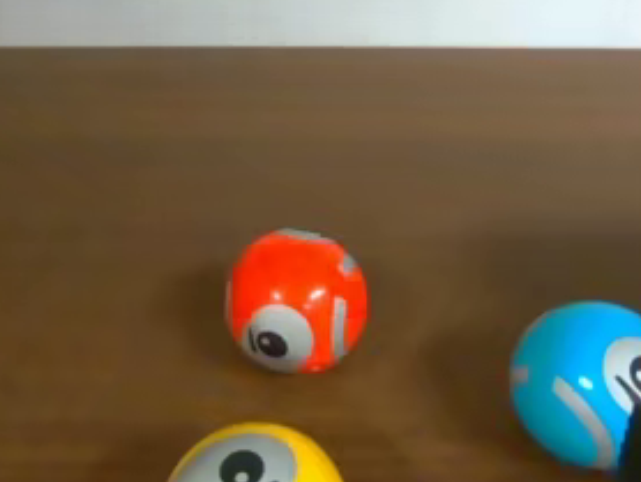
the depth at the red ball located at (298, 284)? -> 29.1 centimeters
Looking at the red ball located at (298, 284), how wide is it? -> 5.4 centimeters
